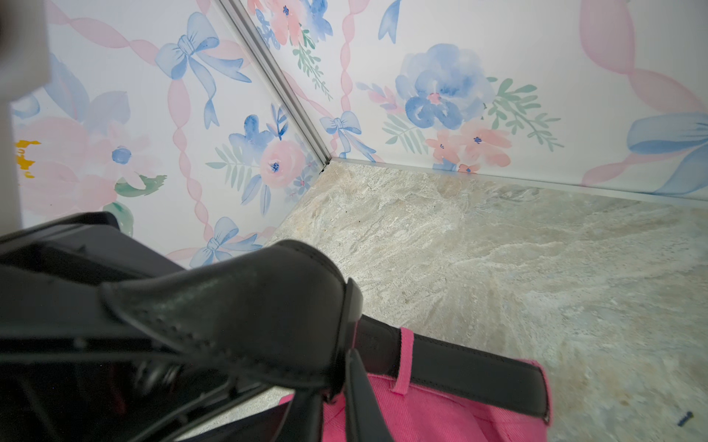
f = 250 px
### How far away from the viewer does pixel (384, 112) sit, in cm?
51.4 centimetres

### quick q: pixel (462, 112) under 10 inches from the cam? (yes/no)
no

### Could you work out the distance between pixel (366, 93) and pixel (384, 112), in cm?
5.1 centimetres

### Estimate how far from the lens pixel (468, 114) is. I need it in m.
0.405 metres

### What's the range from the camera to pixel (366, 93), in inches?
19.9 inches

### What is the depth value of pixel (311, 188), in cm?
68.4 centimetres

